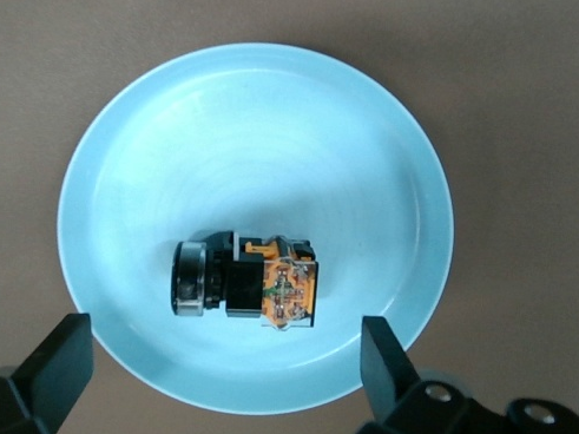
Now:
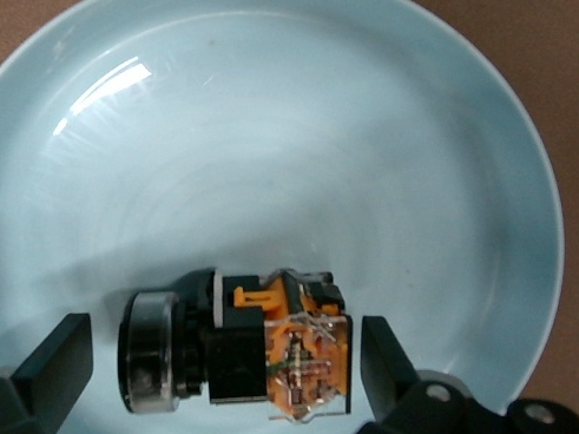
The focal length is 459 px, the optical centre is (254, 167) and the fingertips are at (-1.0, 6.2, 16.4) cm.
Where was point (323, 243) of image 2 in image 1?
[305, 220]
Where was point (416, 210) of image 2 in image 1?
[367, 204]
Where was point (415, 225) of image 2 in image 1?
[366, 213]
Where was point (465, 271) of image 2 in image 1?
[396, 246]
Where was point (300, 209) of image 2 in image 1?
[292, 196]
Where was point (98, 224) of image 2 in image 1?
[160, 194]
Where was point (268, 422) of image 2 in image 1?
[261, 329]
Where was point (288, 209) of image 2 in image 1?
[284, 195]
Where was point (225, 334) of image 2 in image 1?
[239, 265]
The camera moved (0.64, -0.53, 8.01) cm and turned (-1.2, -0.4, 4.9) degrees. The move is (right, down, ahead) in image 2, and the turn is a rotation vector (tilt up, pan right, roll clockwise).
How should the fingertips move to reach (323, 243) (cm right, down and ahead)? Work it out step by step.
Same point in image 1: (305, 220)
Lens distortion: small
With the camera's turn undone = (305, 220) rotated by (1.2, 0.4, -4.9) degrees = (312, 206)
Shift in y = 206 - 243 = -37 px
Pixels from centre = 206 - 167 = 39 px
Depth = (focal length × move down - pixels from centre × move ahead) / shift = (459 × (-0.53) - 39 × 8.01) / (-37) = (-243.27 - 312.39) / (-37) = -555.66 / (-37) = 15.0 cm
Right of the camera = (x - centre x) × depth / focal length = (323 - 254) × 15.0 / 459 = 2.3 cm
Down from the camera = (y - centre y) × depth / focal length = (243 - 167) × 15.0 / 459 = 2.5 cm
Offset = (right, down, depth) - fingertips = (2.3, 2.5, 15.0) - (-1.0, 6.2, 16.4) = (3.3, -3.7, -1.4) cm
Would closing now pinch that exact spot? no
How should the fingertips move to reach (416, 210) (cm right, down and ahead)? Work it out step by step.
Same point in image 1: (367, 204)
Lens distortion: small
With the camera's turn undone = (367, 204) rotated by (1.2, 0.4, -4.9) degrees = (373, 184)
Shift in x = 373 - 416 = -43 px
Pixels from centre = 373 - 254 = 119 px
Depth = (focal length × move right - pixels from centre × move ahead) / shift = (459 × 0.64 - 119 × 8.01) / (-43) = (293.76 - 953.19) / (-43) = -659.43 / (-43) = 15.3 cm
Right of the camera = (x - centre x) × depth / focal length = (416 - 254) × 15.3 / 459 = 5.4 cm
Down from the camera = (y - centre y) × depth / focal length = (210 - 167) × 15.3 / 459 = 1.4 cm
Offset = (right, down, depth) - fingertips = (5.4, 1.4, 15.3) - (-1.0, 6.2, 16.4) = (6.4, -4.8, -1.1) cm
Would closing now pinch that exact spot? no
